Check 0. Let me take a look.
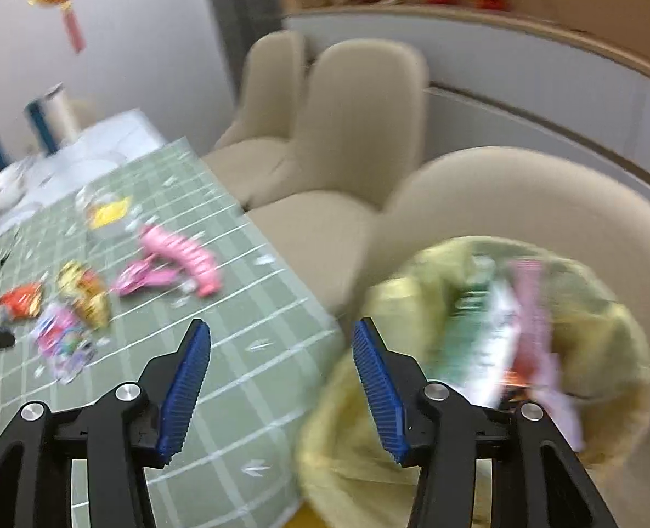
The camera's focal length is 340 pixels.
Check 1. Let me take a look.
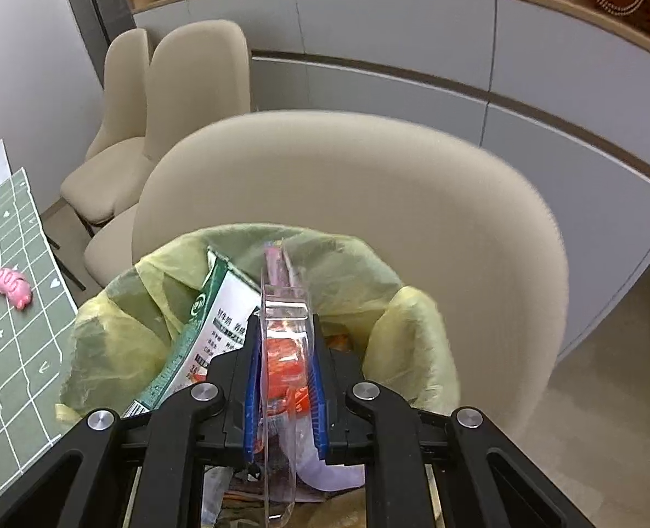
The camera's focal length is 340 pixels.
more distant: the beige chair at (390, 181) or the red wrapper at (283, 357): The beige chair.
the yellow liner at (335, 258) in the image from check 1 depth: 22.8 cm.
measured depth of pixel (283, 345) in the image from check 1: 11.2 cm.
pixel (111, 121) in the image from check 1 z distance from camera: 112.7 cm.
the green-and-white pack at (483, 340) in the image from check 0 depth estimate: 22.8 cm.
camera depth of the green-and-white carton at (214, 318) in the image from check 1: 20.7 cm.
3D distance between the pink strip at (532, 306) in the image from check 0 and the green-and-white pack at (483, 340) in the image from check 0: 6.3 cm.
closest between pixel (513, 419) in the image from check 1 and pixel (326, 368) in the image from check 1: Pixel (326, 368) in the image from check 1.
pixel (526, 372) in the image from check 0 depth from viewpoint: 24.0 cm.
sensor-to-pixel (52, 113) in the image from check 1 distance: 138.2 cm.
